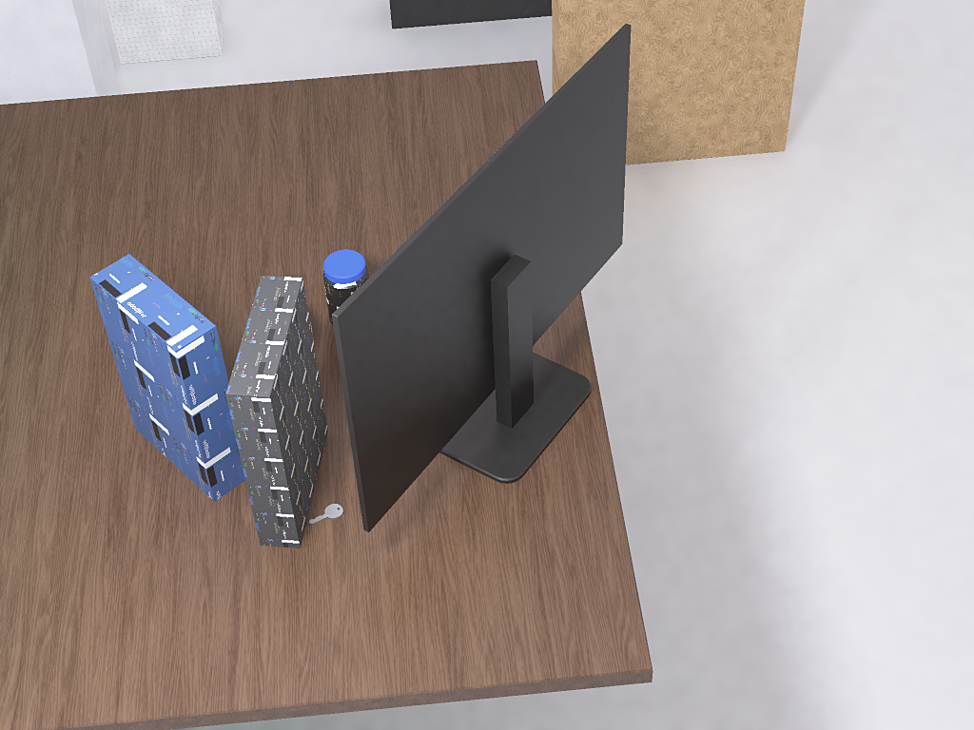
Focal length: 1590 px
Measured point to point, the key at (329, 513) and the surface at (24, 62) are 5.9 feet apart.
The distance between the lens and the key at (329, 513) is 6.9 feet.
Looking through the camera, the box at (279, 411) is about 6.2 feet away.
